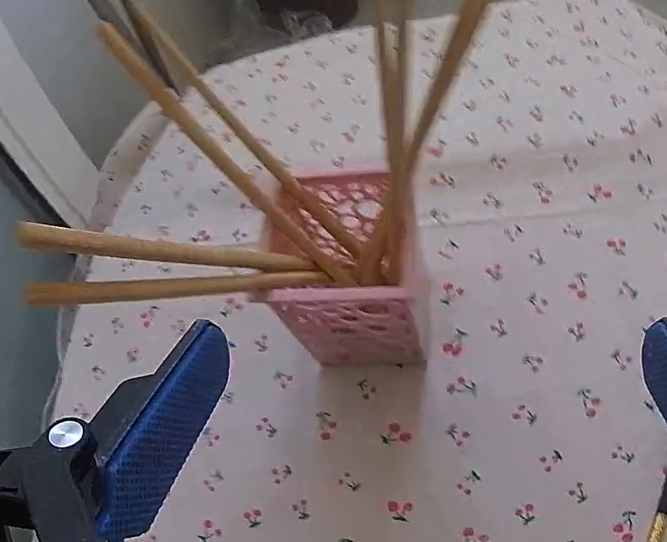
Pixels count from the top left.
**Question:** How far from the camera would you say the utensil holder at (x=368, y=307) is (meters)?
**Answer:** Estimated at 0.244 meters.

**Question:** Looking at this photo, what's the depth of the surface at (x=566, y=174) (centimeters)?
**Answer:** That's 33.9 centimeters.

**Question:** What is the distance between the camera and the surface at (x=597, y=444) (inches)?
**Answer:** About 9.7 inches.

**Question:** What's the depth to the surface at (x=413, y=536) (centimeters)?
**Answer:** About 25.2 centimeters from the camera.

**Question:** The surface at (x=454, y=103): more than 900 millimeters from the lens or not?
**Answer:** no

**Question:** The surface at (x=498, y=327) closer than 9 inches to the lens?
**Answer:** no

